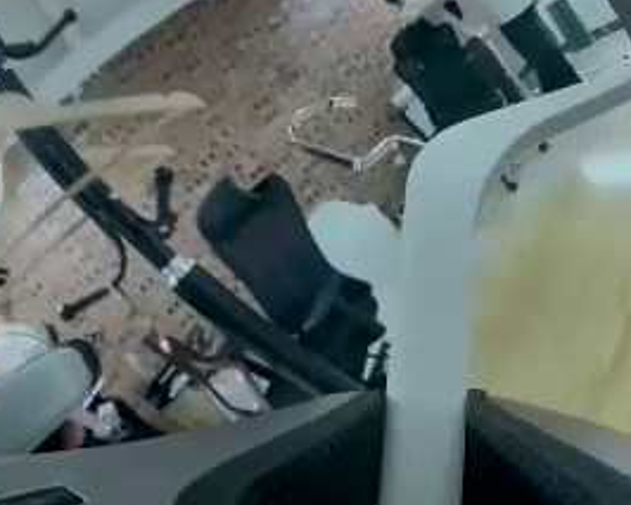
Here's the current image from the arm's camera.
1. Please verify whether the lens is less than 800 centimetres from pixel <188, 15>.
Yes.
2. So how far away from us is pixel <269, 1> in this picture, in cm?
Approx. 362.7 centimetres.
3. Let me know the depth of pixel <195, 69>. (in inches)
Approx. 138.0 inches.
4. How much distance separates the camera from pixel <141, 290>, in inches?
Approx. 138.9 inches.
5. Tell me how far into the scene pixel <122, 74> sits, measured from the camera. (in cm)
Approx. 333.9 centimetres.
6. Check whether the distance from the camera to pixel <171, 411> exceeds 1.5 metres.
Yes.
